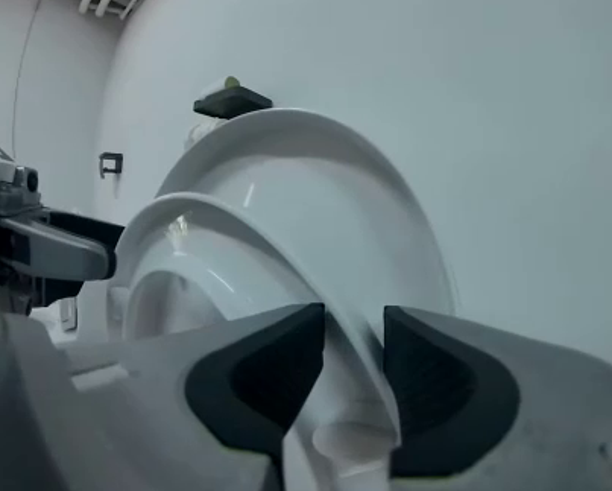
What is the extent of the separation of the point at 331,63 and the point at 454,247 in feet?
1.256

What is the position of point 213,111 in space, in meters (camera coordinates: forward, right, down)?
(0.432, -0.208, -0.269)

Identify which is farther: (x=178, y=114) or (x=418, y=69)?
(x=178, y=114)

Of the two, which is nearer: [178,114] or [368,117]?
[368,117]

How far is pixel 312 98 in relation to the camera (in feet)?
1.213

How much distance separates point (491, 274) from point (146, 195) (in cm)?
108.6

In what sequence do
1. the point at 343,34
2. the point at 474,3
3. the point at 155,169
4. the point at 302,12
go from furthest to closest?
the point at 155,169 > the point at 302,12 > the point at 343,34 > the point at 474,3

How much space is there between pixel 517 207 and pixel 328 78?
378 mm

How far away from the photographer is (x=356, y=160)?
0.148 m

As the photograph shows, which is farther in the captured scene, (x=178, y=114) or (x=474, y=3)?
(x=178, y=114)

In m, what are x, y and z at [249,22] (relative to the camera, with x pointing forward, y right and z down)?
(0.440, -0.185, -0.568)

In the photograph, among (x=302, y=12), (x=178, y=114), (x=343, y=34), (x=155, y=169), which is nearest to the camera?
(x=343, y=34)

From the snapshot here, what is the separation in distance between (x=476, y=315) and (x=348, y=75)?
443 mm

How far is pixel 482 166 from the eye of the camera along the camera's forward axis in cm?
23.7

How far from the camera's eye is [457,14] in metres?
0.192

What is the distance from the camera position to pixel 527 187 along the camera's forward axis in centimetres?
20.7

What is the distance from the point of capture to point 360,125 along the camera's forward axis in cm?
32.7

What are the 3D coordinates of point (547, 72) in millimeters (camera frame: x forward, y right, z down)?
(146, 326, -227)

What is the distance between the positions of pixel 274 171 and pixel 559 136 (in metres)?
0.365

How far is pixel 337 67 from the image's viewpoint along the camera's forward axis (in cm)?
33.0

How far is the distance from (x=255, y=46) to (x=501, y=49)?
0.530 m

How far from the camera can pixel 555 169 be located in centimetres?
17.9

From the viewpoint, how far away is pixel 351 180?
153mm
